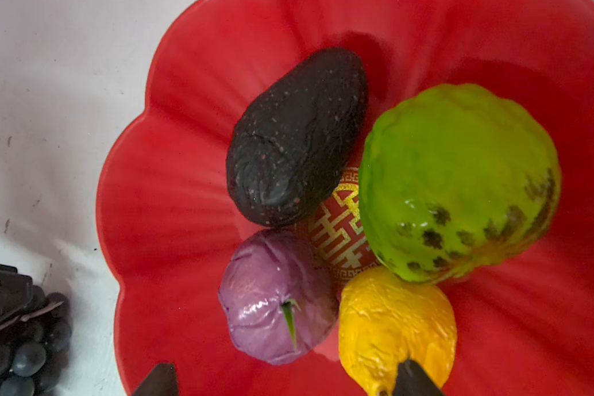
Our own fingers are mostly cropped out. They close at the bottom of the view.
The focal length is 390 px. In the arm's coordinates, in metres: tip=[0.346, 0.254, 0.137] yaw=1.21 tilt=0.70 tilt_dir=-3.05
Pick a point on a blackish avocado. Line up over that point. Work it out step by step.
Blackish avocado: pixel (294, 139)
Where the gripper would land: (345, 313)
Gap right in the picture ~ -0.018 m
Gap up in the picture ~ 0.071 m
Picture right, in the arm's axes = (cos(yaw), sin(yaw)) = (cos(1.21), sin(1.21)) = (0.353, 0.936)
Picture up, in the arm's axes = (-sin(yaw), cos(yaw)) = (-0.936, 0.353)
Move = gap right * picture right + gap up * picture up = -0.018 * (0.353, 0.936) + 0.071 * (-0.936, 0.353) = (-0.073, 0.008) m
Target = tip + move = (0.346, 0.254) + (-0.073, 0.008) = (0.273, 0.262) m
Length of the move = sqrt((-0.073)**2 + 0.008**2) = 0.073 m
Lined up already (within 0.02 m)? 0.073 >= 0.02, so no
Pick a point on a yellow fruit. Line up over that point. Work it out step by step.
Yellow fruit: pixel (397, 323)
Where the gripper would land: (345, 313)
Gap right in the picture ~ 0.022 m
Gap up in the picture ~ -0.001 m
Picture right, in the arm's axes = (cos(yaw), sin(yaw)) = (cos(1.21), sin(1.21)) = (0.353, 0.936)
Picture up, in the arm's axes = (-sin(yaw), cos(yaw)) = (-0.936, 0.353)
Move = gap right * picture right + gap up * picture up = 0.022 * (0.353, 0.936) + (-0.001) * (-0.936, 0.353) = (0.009, 0.020) m
Target = tip + move = (0.346, 0.254) + (0.009, 0.020) = (0.355, 0.274) m
Length of the move = sqrt(0.009**2 + 0.020**2) = 0.022 m
Lined up already (within 0.02 m)? 0.022 >= 0.02, so no
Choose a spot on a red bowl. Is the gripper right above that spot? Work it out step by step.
Red bowl: pixel (581, 323)
Where the gripper would land: (345, 313)
Gap right in the picture ~ 0.090 m
Gap up in the picture ~ 0.000 m
Picture right, in the arm's axes = (cos(yaw), sin(yaw)) = (cos(1.21), sin(1.21)) = (0.353, 0.936)
Picture up, in the arm's axes = (-sin(yaw), cos(yaw)) = (-0.936, 0.353)
Move = gap right * picture right + gap up * picture up = 0.090 * (0.353, 0.936) + 0.000 * (-0.936, 0.353) = (0.032, 0.084) m
Target = tip + move = (0.346, 0.254) + (0.032, 0.084) = (0.378, 0.338) m
Length of the move = sqrt(0.032**2 + 0.084**2) = 0.090 m
Lined up (within 0.02 m)? 0.090 >= 0.02, so no
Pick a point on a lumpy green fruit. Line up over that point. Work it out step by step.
Lumpy green fruit: pixel (459, 175)
Where the gripper would land: (345, 313)
Gap right in the picture ~ 0.046 m
Gap up in the picture ~ 0.051 m
Picture right, in the arm's axes = (cos(yaw), sin(yaw)) = (cos(1.21), sin(1.21)) = (0.353, 0.936)
Picture up, in the arm's axes = (-sin(yaw), cos(yaw)) = (-0.936, 0.353)
Move = gap right * picture right + gap up * picture up = 0.046 * (0.353, 0.936) + 0.051 * (-0.936, 0.353) = (-0.031, 0.061) m
Target = tip + move = (0.346, 0.254) + (-0.031, 0.061) = (0.315, 0.315) m
Length of the move = sqrt((-0.031)**2 + 0.061**2) = 0.068 m
Lined up already (within 0.02 m)? 0.068 >= 0.02, so no
